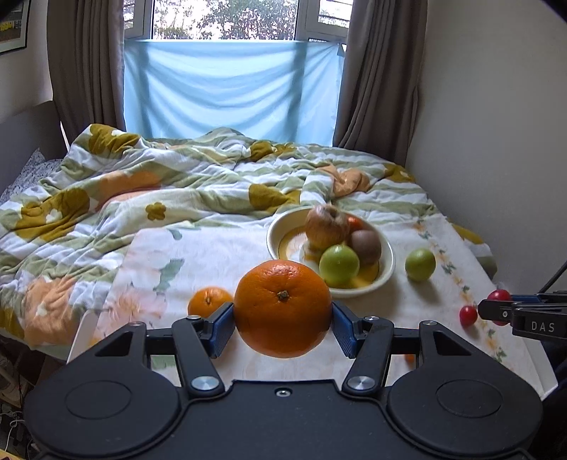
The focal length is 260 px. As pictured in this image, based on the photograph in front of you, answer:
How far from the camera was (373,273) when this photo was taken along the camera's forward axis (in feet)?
1.22

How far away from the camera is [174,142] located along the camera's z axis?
120.2 cm

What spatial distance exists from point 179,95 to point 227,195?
0.94 m

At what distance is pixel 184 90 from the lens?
122.8 cm

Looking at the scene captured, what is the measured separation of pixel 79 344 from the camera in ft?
0.69

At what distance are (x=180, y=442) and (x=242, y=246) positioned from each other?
37.1 cm

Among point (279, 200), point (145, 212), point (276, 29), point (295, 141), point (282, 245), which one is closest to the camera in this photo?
point (282, 245)

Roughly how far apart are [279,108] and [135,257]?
52.19 inches

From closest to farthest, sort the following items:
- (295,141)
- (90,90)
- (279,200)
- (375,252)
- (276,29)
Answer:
1. (375,252)
2. (279,200)
3. (90,90)
4. (276,29)
5. (295,141)

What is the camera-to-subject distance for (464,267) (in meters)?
0.41

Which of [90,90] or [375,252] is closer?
[375,252]

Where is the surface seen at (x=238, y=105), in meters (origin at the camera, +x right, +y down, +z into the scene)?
(-0.254, -0.808, 1.339)

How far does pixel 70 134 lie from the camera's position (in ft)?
3.45

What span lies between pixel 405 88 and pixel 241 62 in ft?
2.99

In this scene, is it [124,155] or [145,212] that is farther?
[124,155]

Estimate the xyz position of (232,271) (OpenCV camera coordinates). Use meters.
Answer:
(-0.071, 0.034, 0.363)

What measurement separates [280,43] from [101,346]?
155.8 cm

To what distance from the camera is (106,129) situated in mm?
847

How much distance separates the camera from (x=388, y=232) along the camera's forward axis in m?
0.49

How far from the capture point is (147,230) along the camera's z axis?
41.4cm

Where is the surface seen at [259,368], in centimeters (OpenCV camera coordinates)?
(-2.6, 13.0, 26.0)

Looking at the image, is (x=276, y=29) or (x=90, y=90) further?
(x=276, y=29)

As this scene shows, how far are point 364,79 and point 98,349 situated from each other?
1499 mm
